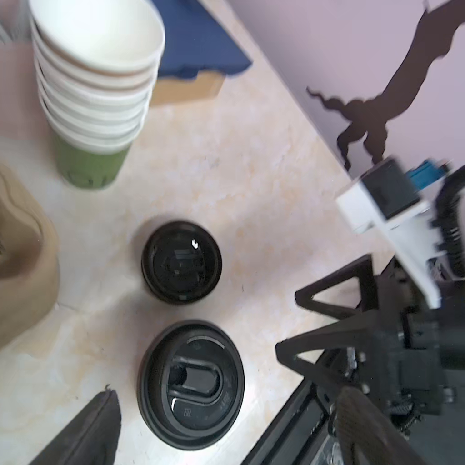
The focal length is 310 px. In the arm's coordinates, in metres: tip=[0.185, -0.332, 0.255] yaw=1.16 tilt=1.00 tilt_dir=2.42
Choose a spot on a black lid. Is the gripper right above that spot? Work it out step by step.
Black lid: at (192, 376)
Where the gripper would land: (115, 404)
Offset right in the image: about 0.040 m
Offset up in the image: about 0.018 m
Image right, in the arm's axes = (cos(yaw), sin(yaw)) = (cos(1.16), sin(1.16)) = (0.399, 0.917)
Image up, in the arm's axes = (-sin(yaw), cos(yaw)) = (-0.917, 0.399)
Move = offset right * image right + offset up * image up = 0.040 * (0.399, 0.917) + 0.018 * (-0.917, 0.399) = (-0.001, 0.044) m
Target = tip + move = (0.185, -0.332) + (-0.001, 0.044) = (0.184, -0.288) m
Distance to move = sqrt((-0.001)^2 + 0.044^2) = 0.044 m
Lined up (within 0.02 m)? 0.044 >= 0.02, so no
